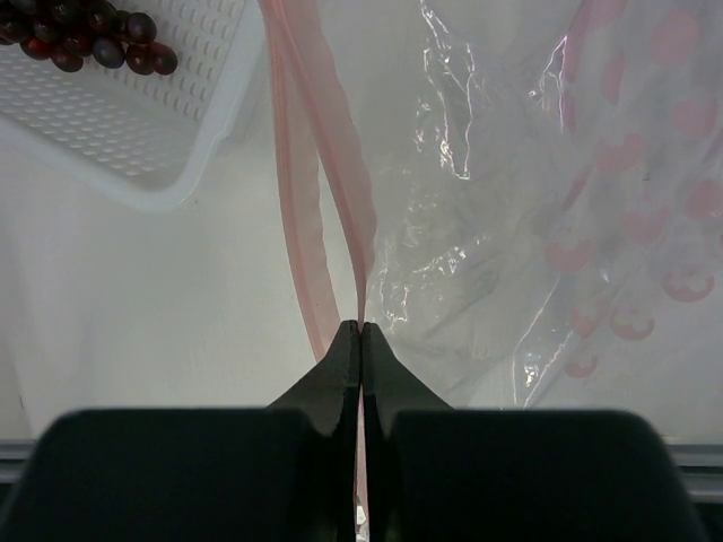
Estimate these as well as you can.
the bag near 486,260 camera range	31.7 cm
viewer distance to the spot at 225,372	38.6 cm
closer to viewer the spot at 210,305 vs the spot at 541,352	the spot at 541,352
